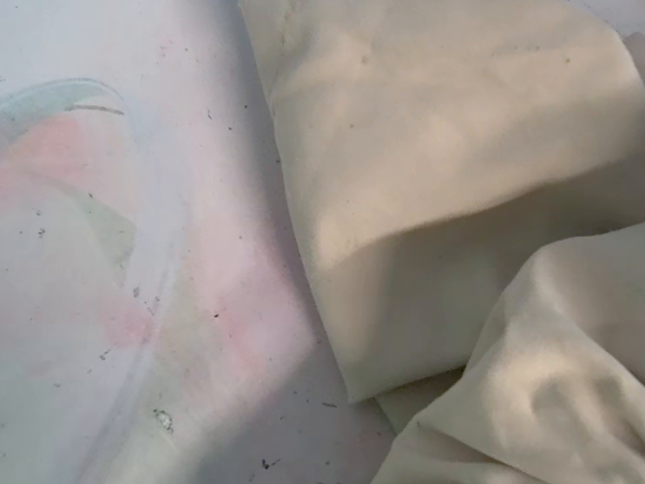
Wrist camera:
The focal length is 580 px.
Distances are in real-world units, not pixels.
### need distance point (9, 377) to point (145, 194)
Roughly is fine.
Roughly 70 mm.

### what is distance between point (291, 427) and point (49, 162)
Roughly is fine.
118 mm

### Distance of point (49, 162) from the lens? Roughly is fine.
Point (49, 162) sits about 214 mm away.

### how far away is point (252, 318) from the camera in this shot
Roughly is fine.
Approximately 210 mm.

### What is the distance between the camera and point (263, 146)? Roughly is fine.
Approximately 229 mm.

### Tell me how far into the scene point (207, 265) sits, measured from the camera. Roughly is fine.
It's roughly 213 mm from the lens.

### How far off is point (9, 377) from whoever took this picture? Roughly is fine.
Approximately 192 mm.

